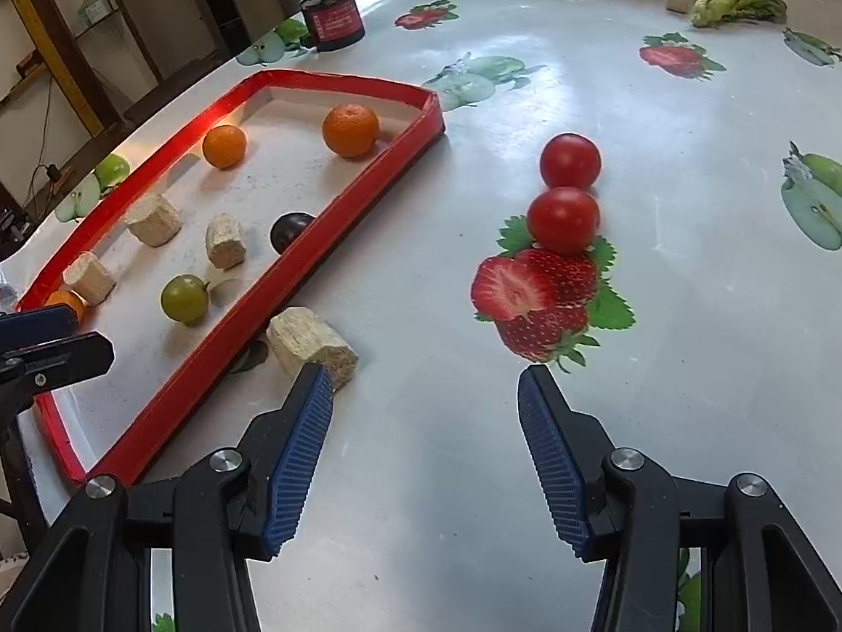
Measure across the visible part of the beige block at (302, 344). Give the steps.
Real span ≈ 4.2 cm
Endpoints: (275, 316), (344, 386)
Span in pixels = √((344 − 275)² + (386 − 316)²) = 98 px
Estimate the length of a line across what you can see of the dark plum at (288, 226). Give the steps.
Real span ≈ 2.4 cm
Endpoints: (271, 245), (303, 212)
Span in pixels = √((303 − 271)² + (245 − 212)²) = 46 px
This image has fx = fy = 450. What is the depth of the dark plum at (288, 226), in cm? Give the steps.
Distance = focal length × real span / span in pixels = 450 × 2.4 / 46 = 23.5 cm
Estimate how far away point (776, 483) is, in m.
0.114
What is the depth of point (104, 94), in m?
1.564
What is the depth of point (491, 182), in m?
0.246
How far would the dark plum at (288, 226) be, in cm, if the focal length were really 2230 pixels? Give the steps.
Distance = focal length × real span / span in pixels = 2230 × 2.4 / 46 = 116.3 cm
